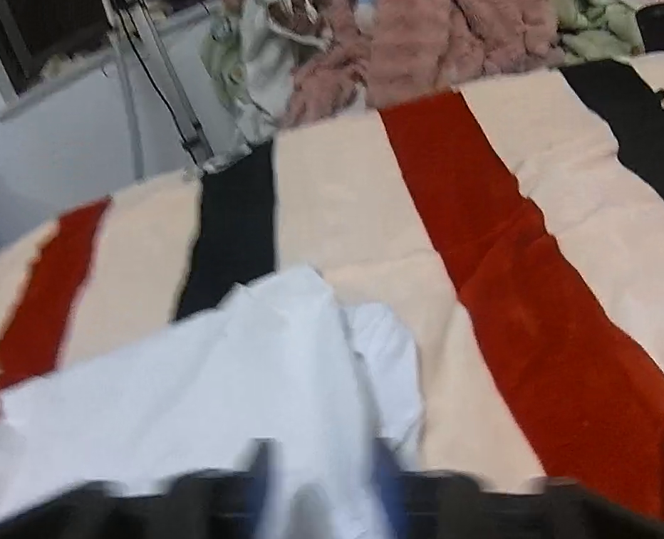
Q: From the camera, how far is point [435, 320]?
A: 29.5 centimetres
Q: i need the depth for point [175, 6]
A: 152.0 centimetres
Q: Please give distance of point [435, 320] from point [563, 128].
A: 28.0 centimetres
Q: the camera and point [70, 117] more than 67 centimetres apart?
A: Yes
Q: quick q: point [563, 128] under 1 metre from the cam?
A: Yes
